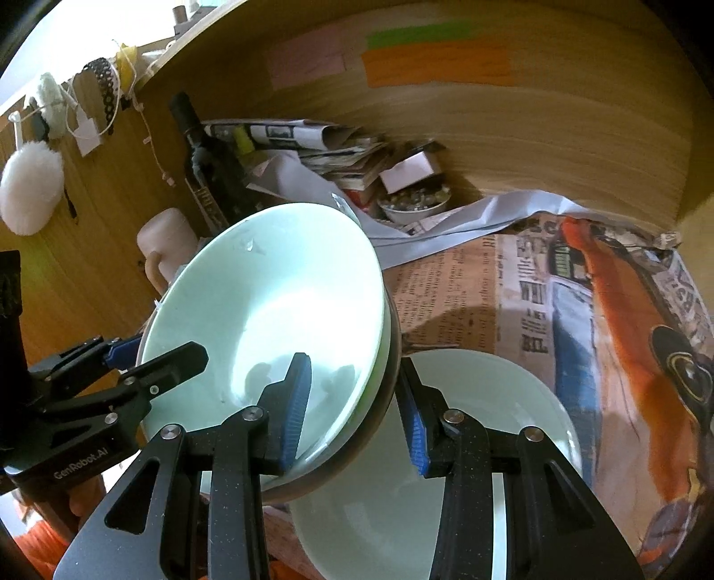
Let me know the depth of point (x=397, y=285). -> 308 millimeters
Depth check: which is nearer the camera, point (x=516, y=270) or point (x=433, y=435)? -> point (x=433, y=435)
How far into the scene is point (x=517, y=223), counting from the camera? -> 333 millimeters
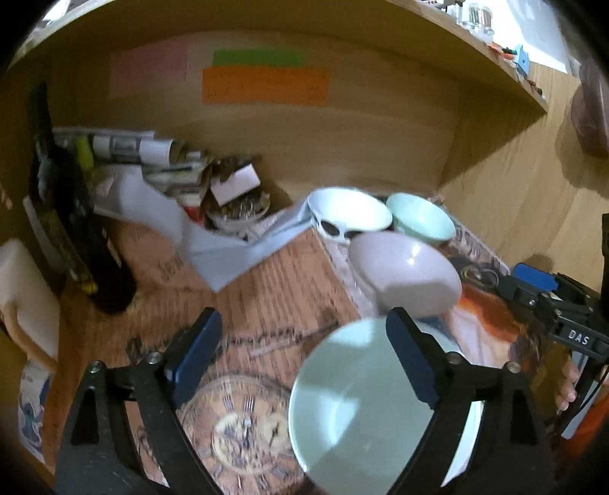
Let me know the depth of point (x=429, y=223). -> 431 millimeters
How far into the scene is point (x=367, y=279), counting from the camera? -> 312 millimeters
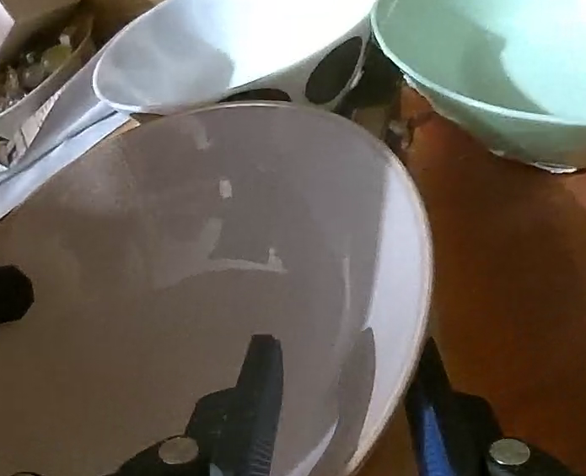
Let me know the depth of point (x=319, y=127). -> 156 millimeters
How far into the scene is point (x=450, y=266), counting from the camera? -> 167 millimeters
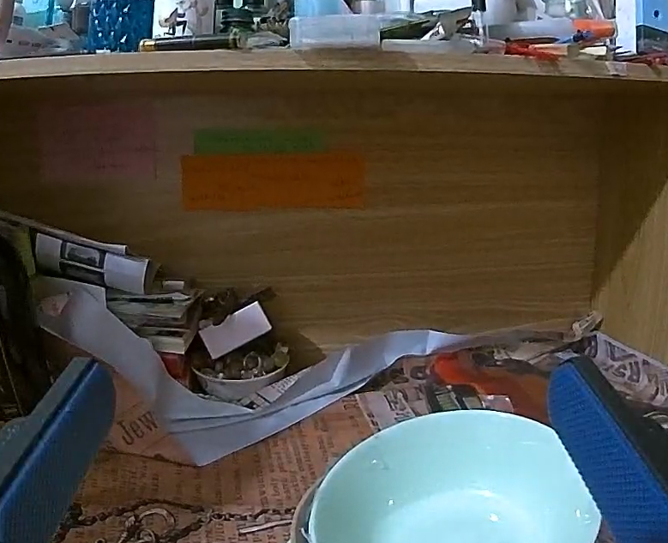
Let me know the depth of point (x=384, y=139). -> 580 millimeters
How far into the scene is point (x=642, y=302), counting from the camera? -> 540 millimeters
